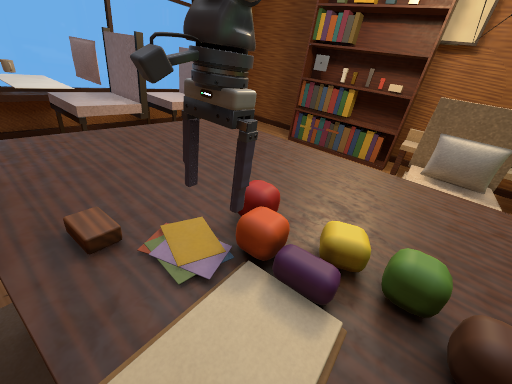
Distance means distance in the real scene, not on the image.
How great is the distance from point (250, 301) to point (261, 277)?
51 mm

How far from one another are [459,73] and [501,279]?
3770mm

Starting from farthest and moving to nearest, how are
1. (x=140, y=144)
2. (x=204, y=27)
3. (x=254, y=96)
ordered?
(x=140, y=144)
(x=254, y=96)
(x=204, y=27)

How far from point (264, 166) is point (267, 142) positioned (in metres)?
0.308

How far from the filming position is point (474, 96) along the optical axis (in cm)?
309.1

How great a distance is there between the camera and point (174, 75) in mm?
3723

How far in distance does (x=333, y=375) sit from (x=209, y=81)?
376mm

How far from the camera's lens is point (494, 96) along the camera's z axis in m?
2.987

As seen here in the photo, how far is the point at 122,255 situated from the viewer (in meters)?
0.418

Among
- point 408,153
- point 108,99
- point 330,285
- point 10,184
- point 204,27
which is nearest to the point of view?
point 204,27

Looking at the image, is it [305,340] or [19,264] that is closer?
[305,340]

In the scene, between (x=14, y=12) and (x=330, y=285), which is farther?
(x=14, y=12)

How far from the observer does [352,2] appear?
320.7cm

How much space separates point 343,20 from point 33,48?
11.604 ft

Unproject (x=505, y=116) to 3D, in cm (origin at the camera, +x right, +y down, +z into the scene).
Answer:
(151.0, -45.7, 144.8)

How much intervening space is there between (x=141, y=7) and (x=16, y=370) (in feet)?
12.166

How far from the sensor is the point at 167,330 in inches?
12.45

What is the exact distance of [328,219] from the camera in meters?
0.619

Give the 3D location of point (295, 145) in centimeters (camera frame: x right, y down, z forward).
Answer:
(19.3, -22.7, 116.8)

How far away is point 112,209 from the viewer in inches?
20.70

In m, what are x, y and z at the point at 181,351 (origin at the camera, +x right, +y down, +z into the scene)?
(-0.091, 0.194, 0.291)

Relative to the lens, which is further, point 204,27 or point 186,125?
point 186,125

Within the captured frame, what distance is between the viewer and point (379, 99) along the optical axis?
3368 mm
